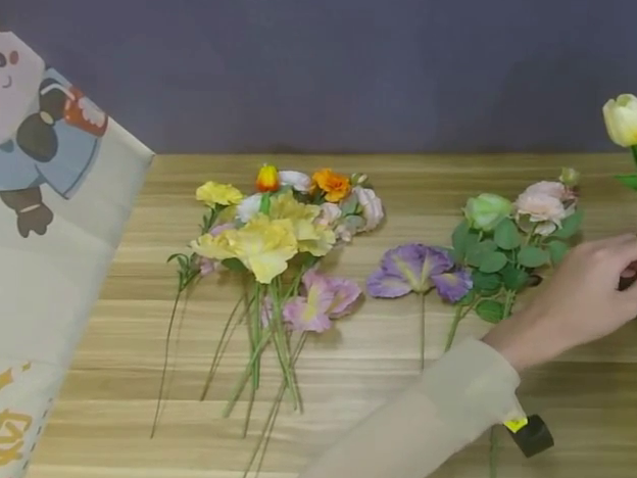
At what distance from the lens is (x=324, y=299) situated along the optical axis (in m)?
0.633

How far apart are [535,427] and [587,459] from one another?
23.8 centimetres

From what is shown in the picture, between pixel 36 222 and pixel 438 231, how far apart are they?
0.519 m

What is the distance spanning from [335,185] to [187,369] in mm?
330

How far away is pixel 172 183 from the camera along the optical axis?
808mm

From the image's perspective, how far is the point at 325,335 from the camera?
65.3 cm

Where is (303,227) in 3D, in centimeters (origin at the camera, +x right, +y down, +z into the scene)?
(-1.8, -1.7, 63.6)

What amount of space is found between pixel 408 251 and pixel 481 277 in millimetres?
108

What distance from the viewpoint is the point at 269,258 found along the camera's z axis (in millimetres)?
610

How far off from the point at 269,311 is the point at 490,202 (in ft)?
1.111

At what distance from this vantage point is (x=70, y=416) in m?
0.668

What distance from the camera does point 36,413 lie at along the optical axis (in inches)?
26.52

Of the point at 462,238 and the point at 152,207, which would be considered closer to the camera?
the point at 462,238

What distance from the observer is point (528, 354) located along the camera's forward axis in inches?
14.32

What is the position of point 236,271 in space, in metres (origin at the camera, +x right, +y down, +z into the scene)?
(-0.112, 0.048, 0.704)

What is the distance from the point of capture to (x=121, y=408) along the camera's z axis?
2.159 feet

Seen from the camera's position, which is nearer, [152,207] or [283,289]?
[283,289]

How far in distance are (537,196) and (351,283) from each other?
0.286m

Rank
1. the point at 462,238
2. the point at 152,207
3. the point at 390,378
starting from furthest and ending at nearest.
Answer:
the point at 152,207
the point at 462,238
the point at 390,378

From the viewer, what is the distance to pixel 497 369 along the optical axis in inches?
14.00

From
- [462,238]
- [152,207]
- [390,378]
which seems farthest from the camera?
[152,207]

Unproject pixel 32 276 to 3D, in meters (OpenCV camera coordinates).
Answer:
(-0.336, 0.046, 0.647)
